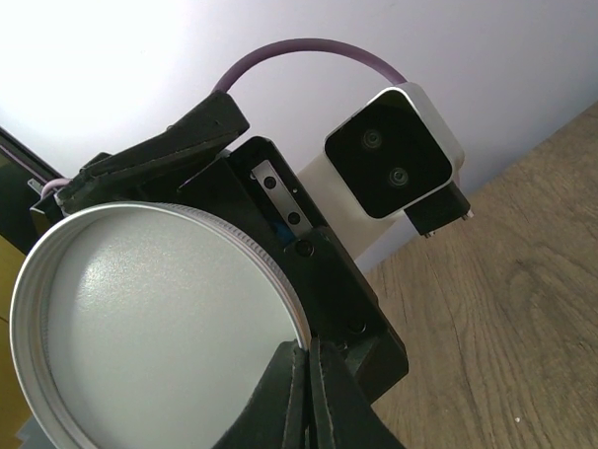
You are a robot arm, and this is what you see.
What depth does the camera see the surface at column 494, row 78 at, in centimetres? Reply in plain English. From the viewpoint of this photo, the surface at column 494, row 78 is 60.0 centimetres away.
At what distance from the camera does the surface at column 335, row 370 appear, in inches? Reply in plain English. In camera coordinates, the surface at column 335, row 370 has a depth of 3.0 inches.
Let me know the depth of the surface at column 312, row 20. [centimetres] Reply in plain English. Along the camera's viewing axis, the surface at column 312, row 20 is 60.3 centimetres out.
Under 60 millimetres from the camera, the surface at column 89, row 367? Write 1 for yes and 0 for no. 0
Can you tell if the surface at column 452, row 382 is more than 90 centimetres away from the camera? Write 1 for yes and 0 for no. 0
